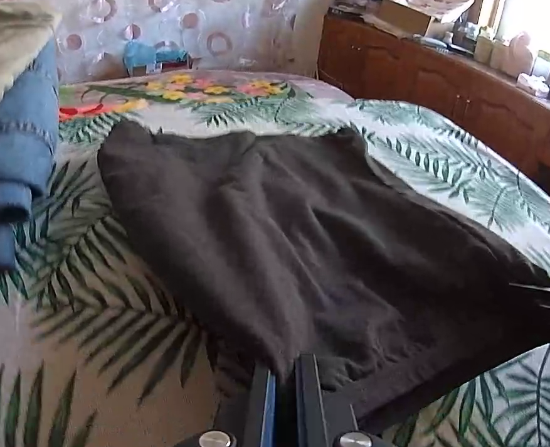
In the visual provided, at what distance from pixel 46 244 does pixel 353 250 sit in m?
0.177

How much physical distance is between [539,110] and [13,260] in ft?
4.662

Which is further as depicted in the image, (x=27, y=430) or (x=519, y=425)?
(x=519, y=425)

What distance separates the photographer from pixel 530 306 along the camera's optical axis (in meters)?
0.149

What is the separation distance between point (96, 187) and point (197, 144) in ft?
0.261

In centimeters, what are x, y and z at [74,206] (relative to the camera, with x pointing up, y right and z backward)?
(1.5, -13.5, -23.9)

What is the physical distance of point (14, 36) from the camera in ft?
0.715

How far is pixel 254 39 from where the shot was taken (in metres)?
1.911

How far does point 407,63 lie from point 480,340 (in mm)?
1686

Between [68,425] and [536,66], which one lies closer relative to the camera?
[68,425]

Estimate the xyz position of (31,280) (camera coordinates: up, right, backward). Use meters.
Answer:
(-0.027, -0.135, -0.183)

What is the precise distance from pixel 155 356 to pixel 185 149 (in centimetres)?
15.2

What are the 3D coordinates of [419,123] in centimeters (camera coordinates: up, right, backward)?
(12.8, 17.7, -45.1)

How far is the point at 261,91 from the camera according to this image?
3.998 feet

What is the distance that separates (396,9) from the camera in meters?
1.607

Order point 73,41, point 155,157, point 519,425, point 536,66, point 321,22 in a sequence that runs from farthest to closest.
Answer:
1. point 321,22
2. point 73,41
3. point 536,66
4. point 155,157
5. point 519,425

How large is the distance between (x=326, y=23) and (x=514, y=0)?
1041 mm

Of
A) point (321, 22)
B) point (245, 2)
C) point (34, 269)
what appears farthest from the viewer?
point (321, 22)

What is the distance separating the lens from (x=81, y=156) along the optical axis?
0.293 metres

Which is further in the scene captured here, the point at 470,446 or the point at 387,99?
the point at 387,99

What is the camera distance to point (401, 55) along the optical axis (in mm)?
1589

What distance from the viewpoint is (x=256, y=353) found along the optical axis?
12.4 cm

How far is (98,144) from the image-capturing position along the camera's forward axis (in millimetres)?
310
